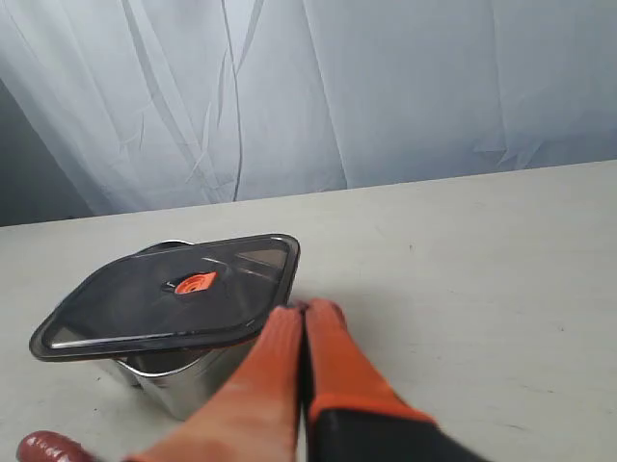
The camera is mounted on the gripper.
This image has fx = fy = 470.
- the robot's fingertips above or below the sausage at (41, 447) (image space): above
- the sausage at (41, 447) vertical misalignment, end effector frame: down: 23.8 cm
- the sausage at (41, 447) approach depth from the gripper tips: 19.2 cm
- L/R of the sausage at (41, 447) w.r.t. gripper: left
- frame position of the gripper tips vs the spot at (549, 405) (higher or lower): higher
